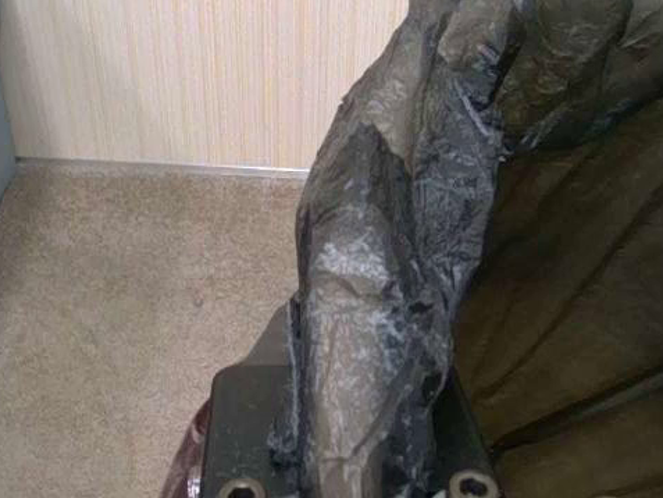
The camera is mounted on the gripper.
Query: camera to pixel (160, 251) distance pls
No need to be exact. Tell me briefly.
Result: Pixel (160, 251) sits about 0.86 meters away.
Query: Depth of pixel (95, 491) from the viewer? No need to be exact. Tell me briefly.
Result: That's 0.64 meters.
Query: Which would the camera see as farther away: pixel (143, 27) or pixel (72, 409)? Tell me briefly.
Result: Pixel (143, 27) is deeper.
Query: What's the additional depth of pixel (72, 32) compared with pixel (143, 455)? No need to be exact. Tell me briefly.
Result: My estimate is 0.19 meters.
Query: Please report the distance between the lens and pixel (114, 105). No need to be exact. Tell me briefly.
Result: 0.92 meters or so.
